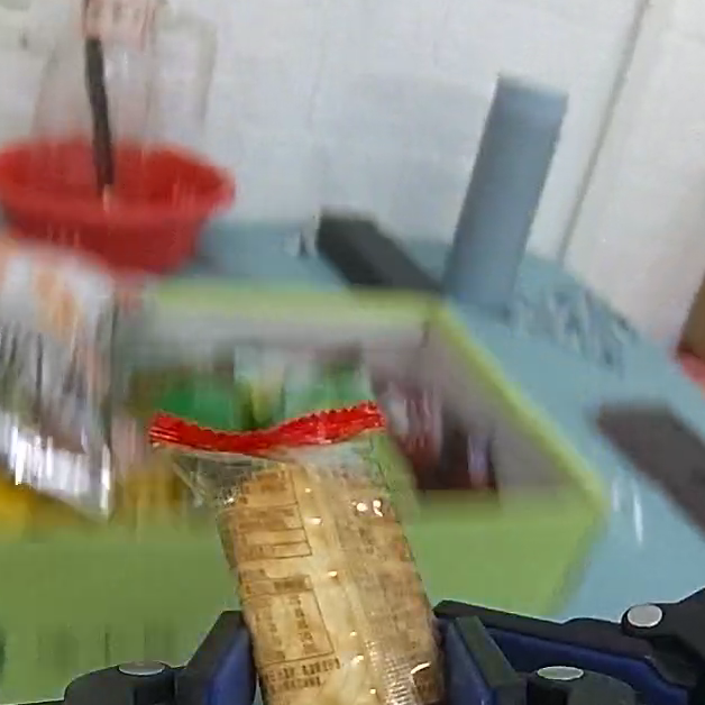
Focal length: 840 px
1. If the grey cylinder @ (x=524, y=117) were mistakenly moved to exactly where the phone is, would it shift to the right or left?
right
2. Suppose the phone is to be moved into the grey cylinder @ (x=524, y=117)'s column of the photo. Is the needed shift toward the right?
no
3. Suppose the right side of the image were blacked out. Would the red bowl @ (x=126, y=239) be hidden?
no
